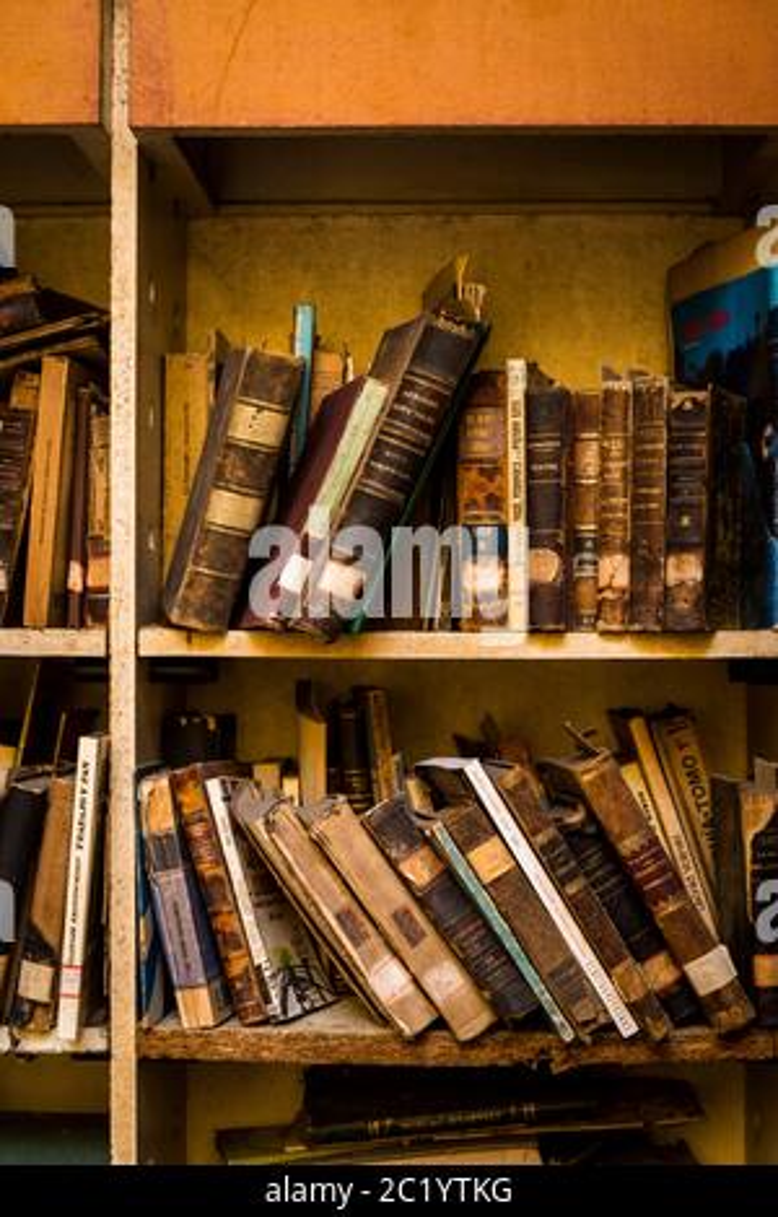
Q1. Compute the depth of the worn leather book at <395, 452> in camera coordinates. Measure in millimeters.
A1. around 1328 millimeters

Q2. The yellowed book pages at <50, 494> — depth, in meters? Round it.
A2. around 1.39 meters

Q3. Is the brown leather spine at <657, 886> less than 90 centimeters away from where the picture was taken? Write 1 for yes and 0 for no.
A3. 0

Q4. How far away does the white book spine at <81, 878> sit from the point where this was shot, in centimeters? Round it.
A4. around 136 centimeters

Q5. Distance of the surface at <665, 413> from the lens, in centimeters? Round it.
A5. around 135 centimeters

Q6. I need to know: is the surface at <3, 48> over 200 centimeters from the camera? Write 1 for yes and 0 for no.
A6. 0

